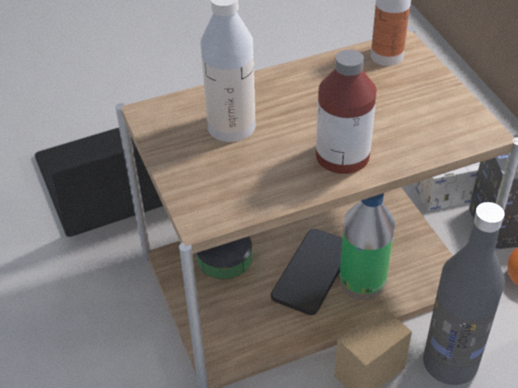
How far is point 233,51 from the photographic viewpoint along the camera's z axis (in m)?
0.915

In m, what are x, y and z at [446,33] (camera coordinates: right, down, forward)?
(0.379, -0.325, 1.657)

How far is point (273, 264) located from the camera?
124.0 centimetres

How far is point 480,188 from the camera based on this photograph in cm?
127.0

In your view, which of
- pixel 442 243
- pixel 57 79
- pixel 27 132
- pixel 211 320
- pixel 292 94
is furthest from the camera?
pixel 57 79

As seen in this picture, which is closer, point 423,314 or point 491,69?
point 423,314

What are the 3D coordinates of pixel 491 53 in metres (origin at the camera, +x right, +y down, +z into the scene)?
(0.431, -0.260, 1.517)

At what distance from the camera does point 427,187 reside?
4.306ft

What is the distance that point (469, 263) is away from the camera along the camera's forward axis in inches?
37.85

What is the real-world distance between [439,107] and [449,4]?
0.645 m

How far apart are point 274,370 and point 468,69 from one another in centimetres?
77.8

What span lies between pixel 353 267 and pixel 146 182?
348 mm

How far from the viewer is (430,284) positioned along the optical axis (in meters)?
1.209

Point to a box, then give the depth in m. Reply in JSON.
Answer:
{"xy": [372, 351], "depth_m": 1.042}

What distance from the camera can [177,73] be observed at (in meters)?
1.605

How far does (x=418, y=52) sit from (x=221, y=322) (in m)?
0.468

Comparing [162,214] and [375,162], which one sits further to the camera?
[162,214]

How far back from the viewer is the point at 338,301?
1.190 metres
